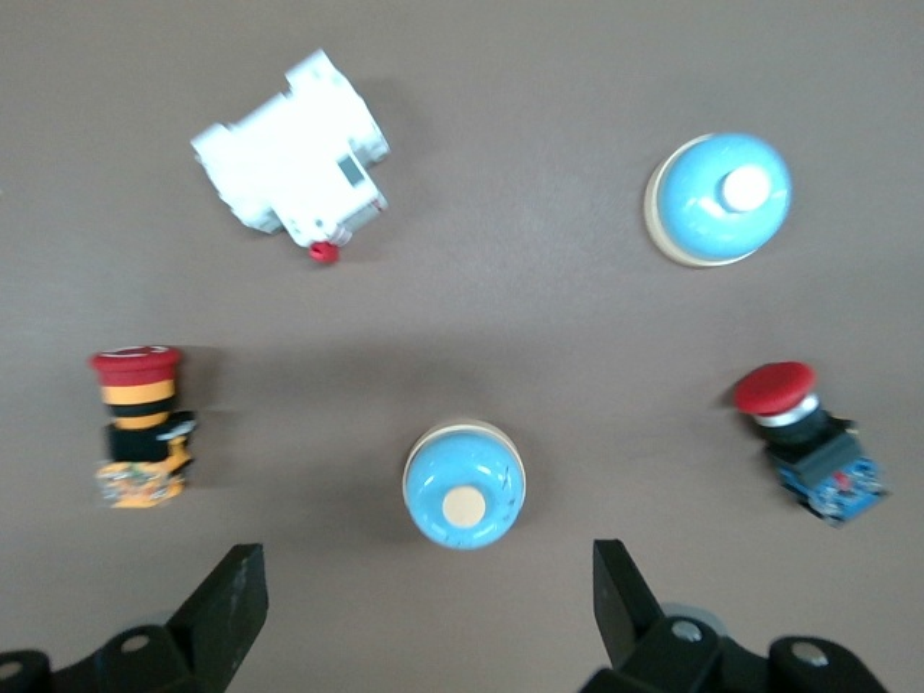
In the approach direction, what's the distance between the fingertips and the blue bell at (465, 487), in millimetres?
Roughly 98 mm.

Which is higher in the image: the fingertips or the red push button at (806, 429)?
The red push button at (806, 429).

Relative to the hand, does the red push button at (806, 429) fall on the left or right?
Right.

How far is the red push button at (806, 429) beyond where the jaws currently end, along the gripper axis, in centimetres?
Roughly 10.3 cm.

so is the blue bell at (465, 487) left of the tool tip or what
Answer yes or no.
No.

